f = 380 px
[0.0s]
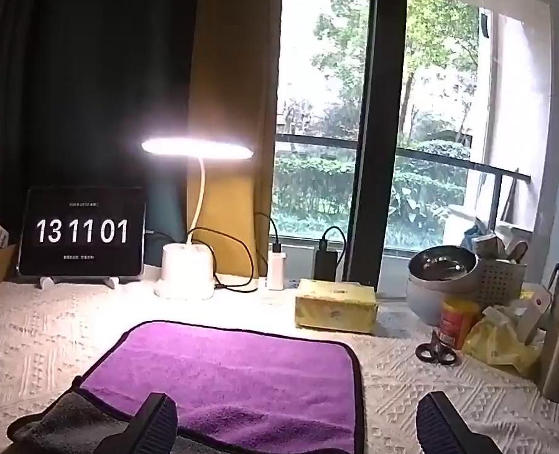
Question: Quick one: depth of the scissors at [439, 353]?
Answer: 474 mm

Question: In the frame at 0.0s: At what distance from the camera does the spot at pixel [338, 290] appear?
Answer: 576 mm

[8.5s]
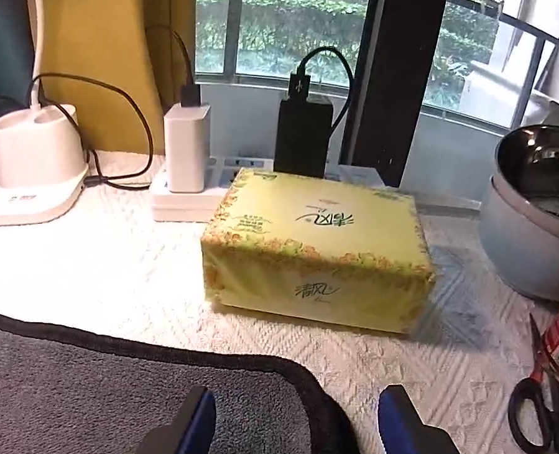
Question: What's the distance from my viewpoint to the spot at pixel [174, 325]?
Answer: 203 mm

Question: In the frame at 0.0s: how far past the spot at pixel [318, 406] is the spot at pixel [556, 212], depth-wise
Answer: 1644 mm

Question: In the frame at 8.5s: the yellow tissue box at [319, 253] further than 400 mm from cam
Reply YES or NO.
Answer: NO

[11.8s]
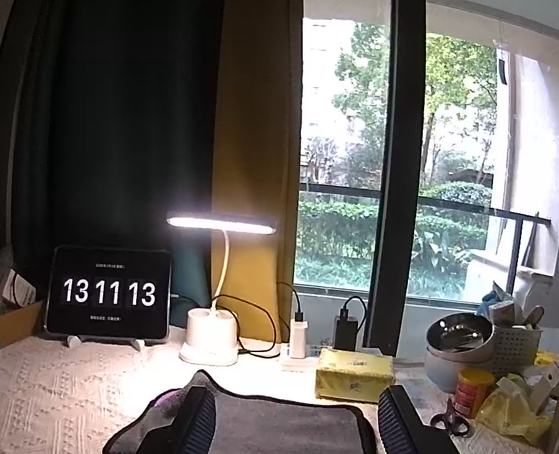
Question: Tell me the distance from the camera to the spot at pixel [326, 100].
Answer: 1797 mm

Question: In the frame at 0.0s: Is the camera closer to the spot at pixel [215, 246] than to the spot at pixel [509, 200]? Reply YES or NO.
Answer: YES

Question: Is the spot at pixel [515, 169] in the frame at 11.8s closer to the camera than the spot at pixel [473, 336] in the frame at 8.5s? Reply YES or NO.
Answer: NO

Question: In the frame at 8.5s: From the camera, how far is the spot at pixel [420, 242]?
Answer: 203 mm

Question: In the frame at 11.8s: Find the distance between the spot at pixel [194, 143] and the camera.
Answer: 681 mm

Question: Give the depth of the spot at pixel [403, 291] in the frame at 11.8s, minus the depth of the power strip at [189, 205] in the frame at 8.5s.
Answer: 502 mm

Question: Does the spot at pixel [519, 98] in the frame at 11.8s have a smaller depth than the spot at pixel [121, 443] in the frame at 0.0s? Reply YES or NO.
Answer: NO

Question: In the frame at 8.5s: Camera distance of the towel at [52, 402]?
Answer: 143 mm

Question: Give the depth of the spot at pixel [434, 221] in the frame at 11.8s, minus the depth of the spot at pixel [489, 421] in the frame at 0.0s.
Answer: 2225 mm

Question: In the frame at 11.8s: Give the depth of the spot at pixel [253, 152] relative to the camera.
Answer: 656 mm

